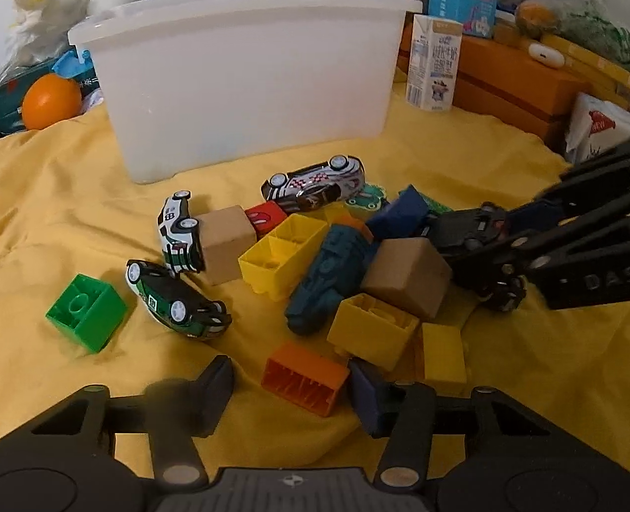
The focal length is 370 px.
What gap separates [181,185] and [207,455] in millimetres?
197

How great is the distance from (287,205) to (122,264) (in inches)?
4.08

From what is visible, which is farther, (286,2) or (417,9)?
(417,9)

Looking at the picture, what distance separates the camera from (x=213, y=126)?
10.30 inches

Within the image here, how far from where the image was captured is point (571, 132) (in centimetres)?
31.6

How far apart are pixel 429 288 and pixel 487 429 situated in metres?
0.093

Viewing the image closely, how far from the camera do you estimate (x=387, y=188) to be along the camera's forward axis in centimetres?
26.3

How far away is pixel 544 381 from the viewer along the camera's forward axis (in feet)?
0.481

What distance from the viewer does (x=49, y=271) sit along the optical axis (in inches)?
7.35

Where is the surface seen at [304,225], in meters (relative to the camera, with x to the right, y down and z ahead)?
(-0.006, -0.017, 0.200)

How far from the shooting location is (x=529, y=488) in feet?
0.160

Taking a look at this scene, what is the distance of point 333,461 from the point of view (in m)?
0.124

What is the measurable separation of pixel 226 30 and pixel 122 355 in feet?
0.688

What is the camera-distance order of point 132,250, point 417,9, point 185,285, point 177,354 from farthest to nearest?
1. point 417,9
2. point 132,250
3. point 185,285
4. point 177,354

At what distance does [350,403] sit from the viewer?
13.3cm

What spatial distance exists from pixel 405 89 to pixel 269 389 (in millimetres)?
418

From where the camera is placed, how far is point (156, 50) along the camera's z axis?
199 mm

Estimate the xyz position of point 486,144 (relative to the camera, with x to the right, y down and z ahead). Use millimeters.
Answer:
(169, -110, 322)

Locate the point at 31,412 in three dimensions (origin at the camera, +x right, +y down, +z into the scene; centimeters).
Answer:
(-13.0, 7.0, 12.1)

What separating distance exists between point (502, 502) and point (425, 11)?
565mm

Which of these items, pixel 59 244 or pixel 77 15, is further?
pixel 77 15

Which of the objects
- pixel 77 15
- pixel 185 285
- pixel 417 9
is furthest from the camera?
pixel 77 15

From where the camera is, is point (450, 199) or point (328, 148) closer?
point (450, 199)
